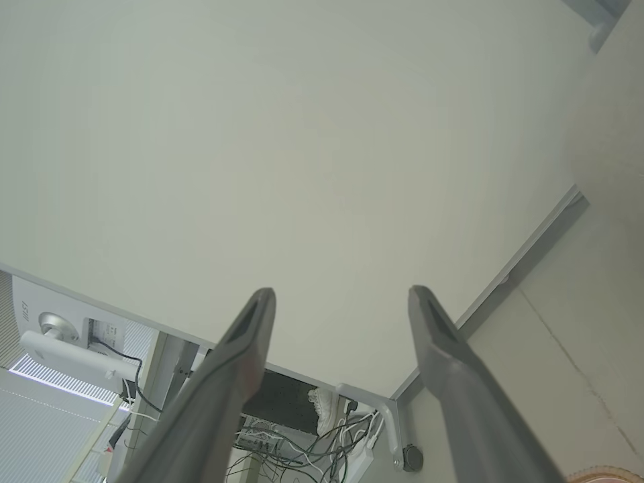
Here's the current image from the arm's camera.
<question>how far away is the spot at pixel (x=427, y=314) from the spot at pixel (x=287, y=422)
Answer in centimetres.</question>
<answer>~160.5 cm</answer>
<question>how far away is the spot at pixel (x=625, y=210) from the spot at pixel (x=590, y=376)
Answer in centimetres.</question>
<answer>~39.8 cm</answer>
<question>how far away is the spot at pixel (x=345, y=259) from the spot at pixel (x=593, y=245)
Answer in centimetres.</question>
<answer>~51.8 cm</answer>
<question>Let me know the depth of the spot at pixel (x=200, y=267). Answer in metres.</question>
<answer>~0.784 m</answer>
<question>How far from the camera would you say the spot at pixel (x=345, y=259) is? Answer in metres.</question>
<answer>~0.757 m</answer>
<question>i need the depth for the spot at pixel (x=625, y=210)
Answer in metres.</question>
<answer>~0.289 m</answer>
